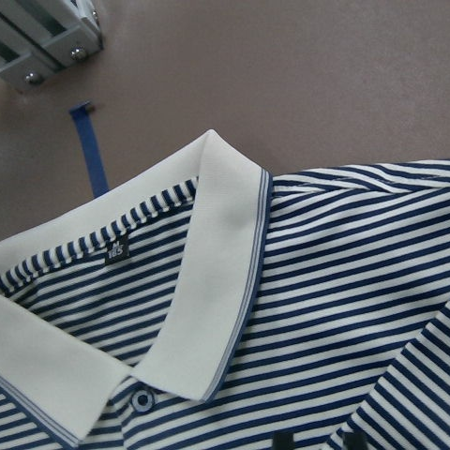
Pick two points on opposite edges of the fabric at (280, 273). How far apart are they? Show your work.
Physical size ≈ 12.1 cm
Endpoints: (280, 175), (280, 430)
Apparent size = 430 − 175 = 255 px
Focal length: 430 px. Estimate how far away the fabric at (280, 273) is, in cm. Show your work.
Distance from the camera = focal length × physical size ÷ apparent size = 430 × 12.1 ÷ 255 = 20.4 cm
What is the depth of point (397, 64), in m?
0.23
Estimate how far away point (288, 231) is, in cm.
21.3
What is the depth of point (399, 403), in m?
0.18
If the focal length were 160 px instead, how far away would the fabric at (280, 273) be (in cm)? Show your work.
Distance from the camera = focal length × physical size ÷ apparent size = 160 × 12.1 ÷ 255 = 7.6 cm
